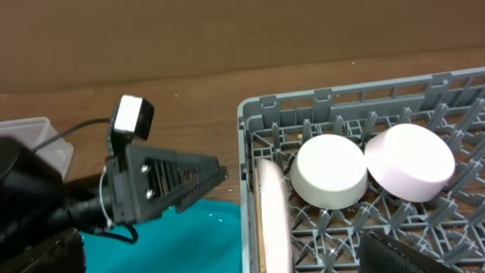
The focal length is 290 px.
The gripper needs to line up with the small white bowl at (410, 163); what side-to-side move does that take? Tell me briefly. My estimate is 25.8cm right.
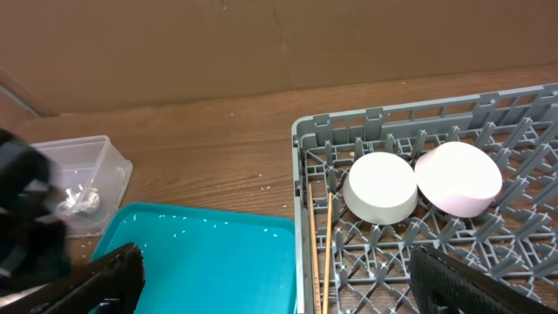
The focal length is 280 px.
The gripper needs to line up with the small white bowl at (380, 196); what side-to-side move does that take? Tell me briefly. My estimate is 15.2cm right.
